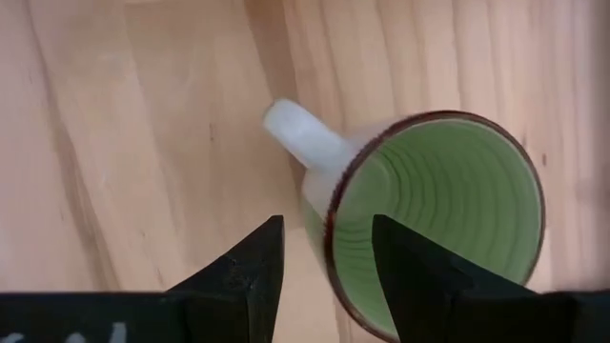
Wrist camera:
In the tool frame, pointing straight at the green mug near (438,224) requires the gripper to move down.
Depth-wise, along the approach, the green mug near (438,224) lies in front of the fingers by 44 millimeters.
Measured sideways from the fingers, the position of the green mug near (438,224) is 60 millimeters right.
